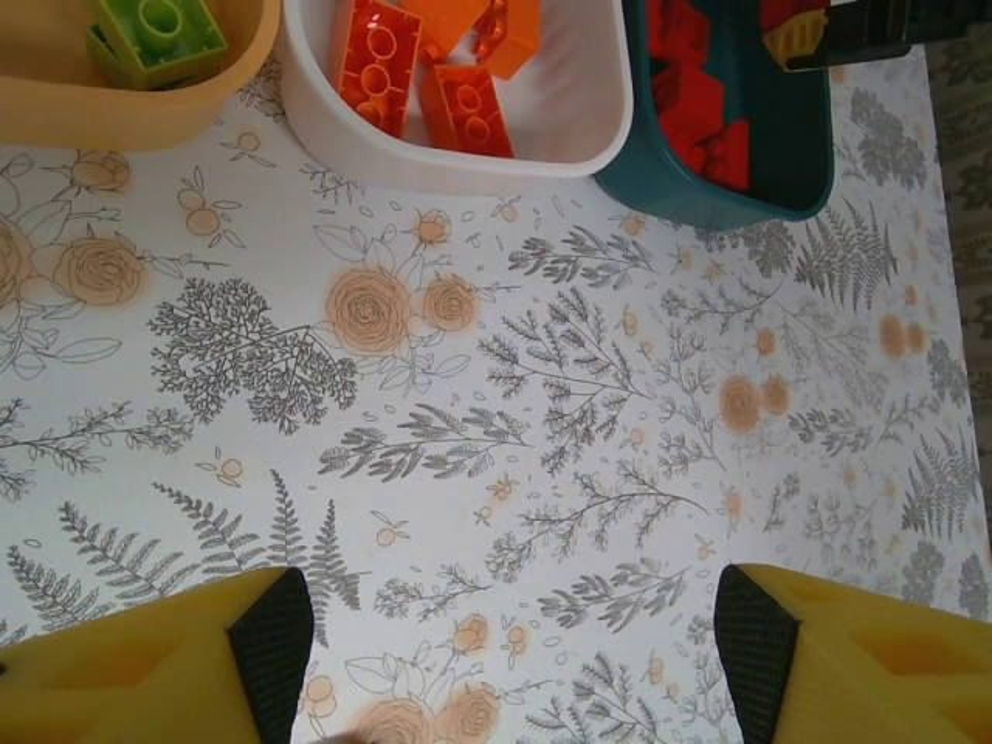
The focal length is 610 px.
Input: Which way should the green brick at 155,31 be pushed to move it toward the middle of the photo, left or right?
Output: right
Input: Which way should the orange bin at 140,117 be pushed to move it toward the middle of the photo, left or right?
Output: right
